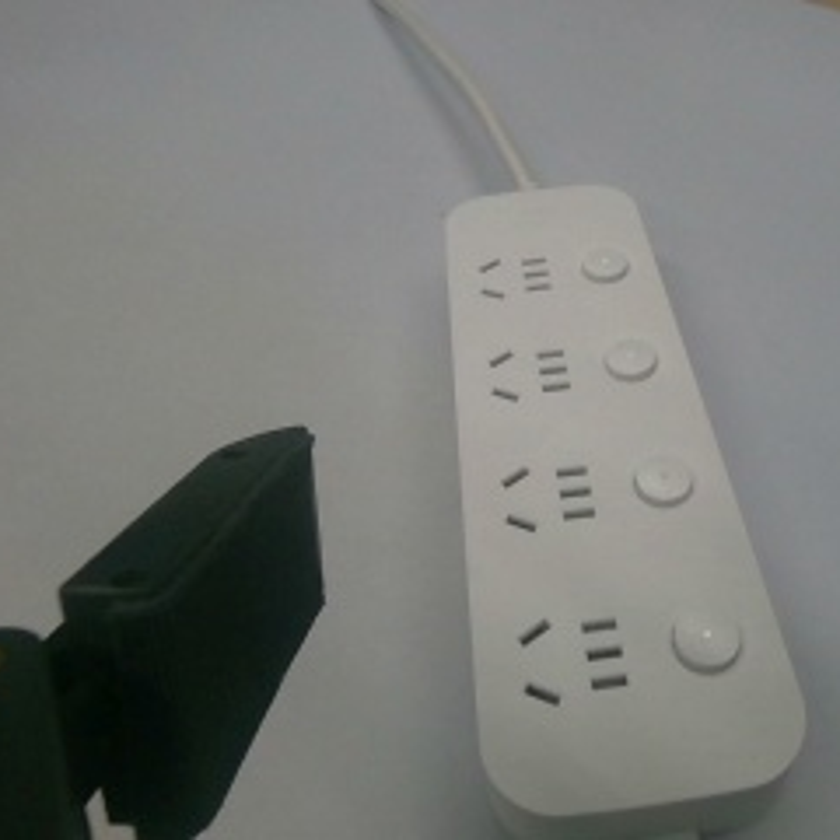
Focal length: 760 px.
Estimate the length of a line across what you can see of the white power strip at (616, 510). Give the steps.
Actual span ~ 6.6 cm
Edges: (465, 523), (737, 500)
Span in pixels = sqrt((737 - 465)**2 + (523 - 500)**2) = 273 px
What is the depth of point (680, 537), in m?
0.180
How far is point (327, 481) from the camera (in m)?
0.233
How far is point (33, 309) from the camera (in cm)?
28.8
